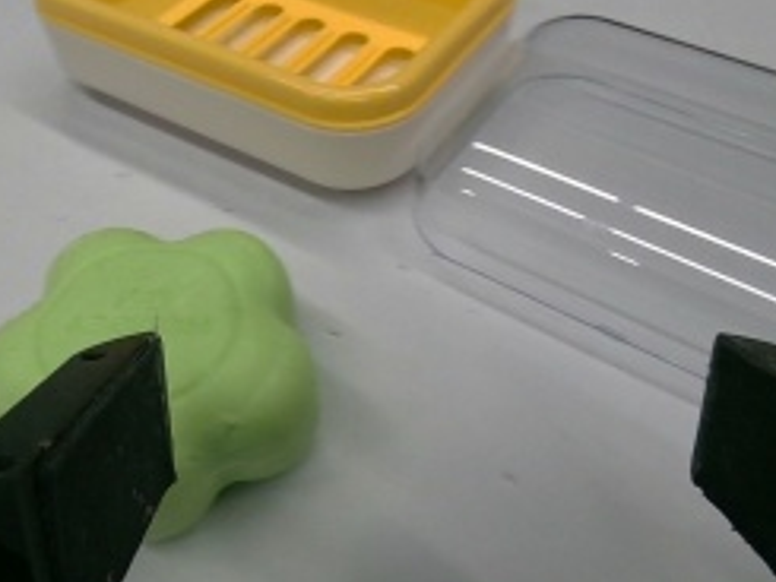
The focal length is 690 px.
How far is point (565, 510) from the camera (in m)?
0.144
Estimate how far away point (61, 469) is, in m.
0.064
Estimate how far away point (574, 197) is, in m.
0.196
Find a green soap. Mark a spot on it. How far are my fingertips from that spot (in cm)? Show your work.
Where the fingertips would meet: at (427, 384), depth ~ 11.2 cm
Green soap: at (197, 289), depth ~ 13.2 cm
Forward = object depth - fingertip depth = 13.2 - 11.2 = 2.0 cm
Right of the fingertips ~ -4.2 cm
Down from the fingertips ~ -1.7 cm
Total distance = sqrt(forward**2 + right**2 + down**2) = sqrt(2.0**2 + (-4.2)**2 + (-1.7)**2) = 5.0 cm
